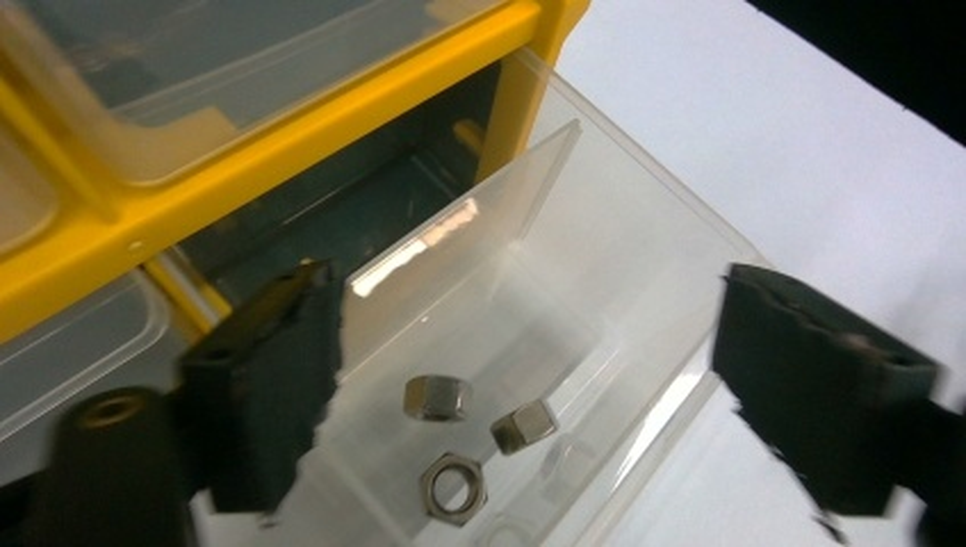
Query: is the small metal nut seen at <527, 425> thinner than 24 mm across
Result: Yes.
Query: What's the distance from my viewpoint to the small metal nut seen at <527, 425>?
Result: 161 mm.
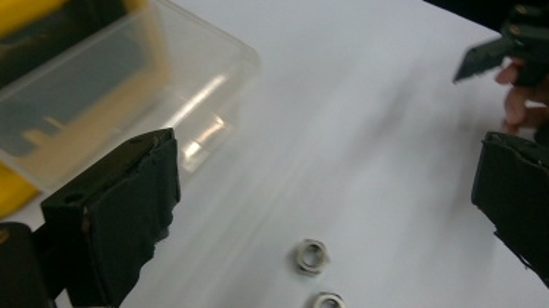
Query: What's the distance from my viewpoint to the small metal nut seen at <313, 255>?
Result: 218 mm.
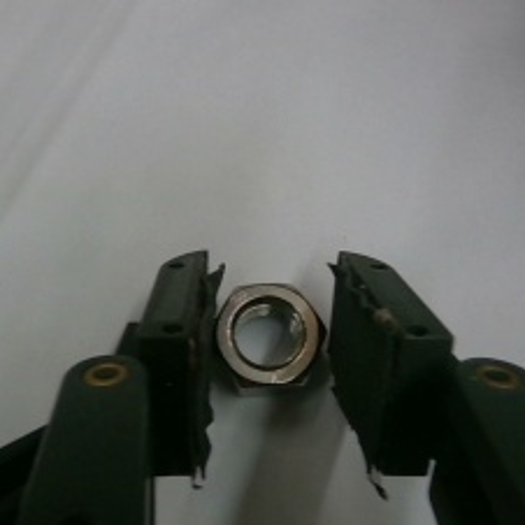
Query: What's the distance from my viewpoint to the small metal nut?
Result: 94 mm.
